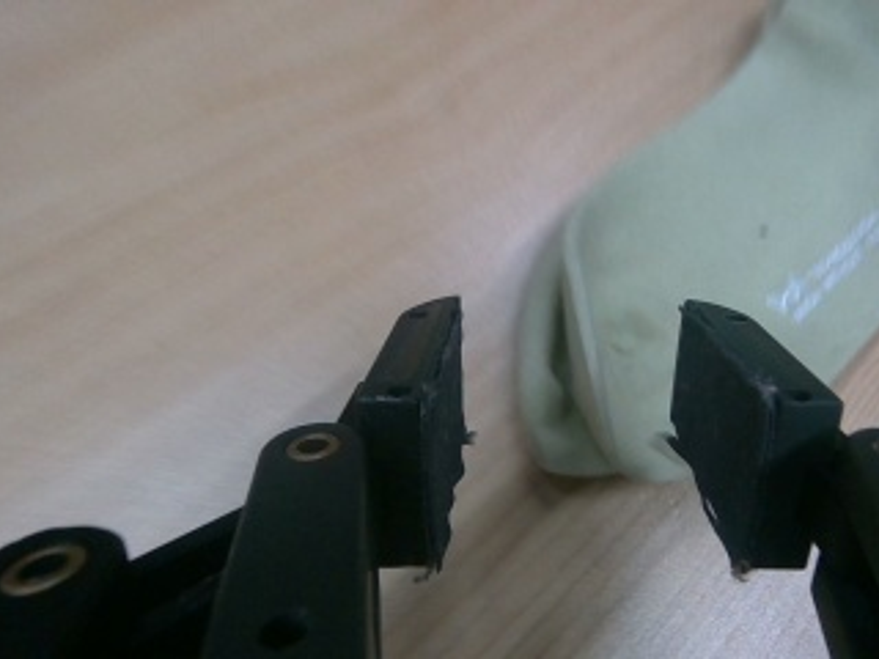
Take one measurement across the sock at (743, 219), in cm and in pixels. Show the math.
Actual span ≈ 8.1 cm
Edges: (667, 133), (858, 349)
Span in the image = √((858 − 667)² + (349 − 133)²) = 288 px
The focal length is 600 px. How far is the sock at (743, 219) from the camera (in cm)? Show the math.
Depth = focal length × actual span / span in the image = 600 × 8.1 / 288 = 16.9 cm
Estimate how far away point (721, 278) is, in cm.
16.1
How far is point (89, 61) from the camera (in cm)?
18.5
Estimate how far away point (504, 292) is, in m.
0.159
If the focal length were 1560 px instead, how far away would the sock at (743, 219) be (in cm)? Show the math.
Depth = focal length × actual span / span in the image = 1560 × 8.1 / 288 = 43.9 cm
